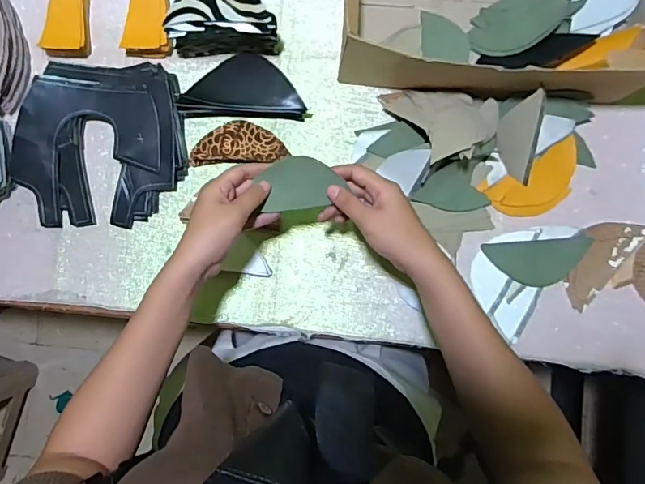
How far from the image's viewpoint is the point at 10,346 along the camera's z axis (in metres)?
1.19

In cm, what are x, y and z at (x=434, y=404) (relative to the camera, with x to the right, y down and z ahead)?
(12.4, 18.6, 56.7)

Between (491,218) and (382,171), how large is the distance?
0.452 feet

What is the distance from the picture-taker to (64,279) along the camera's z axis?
53.7 cm

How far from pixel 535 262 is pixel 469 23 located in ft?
0.93

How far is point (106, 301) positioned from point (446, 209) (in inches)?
16.33

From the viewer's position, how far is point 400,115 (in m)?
0.55

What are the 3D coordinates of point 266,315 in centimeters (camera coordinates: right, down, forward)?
(-6.9, 8.8, 55.2)

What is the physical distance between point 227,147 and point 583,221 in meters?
0.41

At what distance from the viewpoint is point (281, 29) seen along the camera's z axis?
0.57 meters

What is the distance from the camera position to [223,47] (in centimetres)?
54.6

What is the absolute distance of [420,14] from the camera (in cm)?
57.1

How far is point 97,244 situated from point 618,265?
0.59 metres

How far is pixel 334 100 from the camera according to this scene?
57.3cm

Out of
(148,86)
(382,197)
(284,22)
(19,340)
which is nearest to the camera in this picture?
(382,197)

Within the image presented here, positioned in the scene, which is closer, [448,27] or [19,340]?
[448,27]

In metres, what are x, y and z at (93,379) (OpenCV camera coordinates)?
(-0.193, 0.117, 0.371)

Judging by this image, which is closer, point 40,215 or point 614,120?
point 40,215

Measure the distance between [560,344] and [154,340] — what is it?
44.0cm

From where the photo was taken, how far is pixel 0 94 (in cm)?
51.2

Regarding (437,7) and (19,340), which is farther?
(19,340)

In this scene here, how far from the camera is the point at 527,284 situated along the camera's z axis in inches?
22.42

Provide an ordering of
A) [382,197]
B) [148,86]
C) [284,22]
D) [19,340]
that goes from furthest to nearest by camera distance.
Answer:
1. [19,340]
2. [284,22]
3. [148,86]
4. [382,197]
